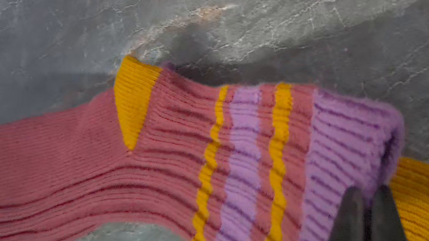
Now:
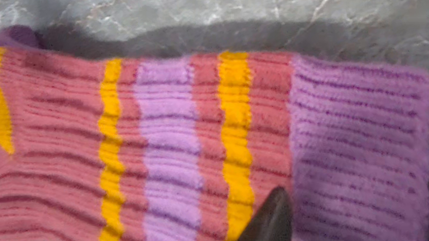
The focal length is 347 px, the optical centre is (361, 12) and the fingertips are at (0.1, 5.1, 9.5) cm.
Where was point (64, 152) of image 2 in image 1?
[179, 151]
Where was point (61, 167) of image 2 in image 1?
[175, 162]
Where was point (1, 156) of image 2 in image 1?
[120, 151]
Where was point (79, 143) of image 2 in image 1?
[193, 143]
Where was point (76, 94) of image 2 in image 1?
[199, 109]
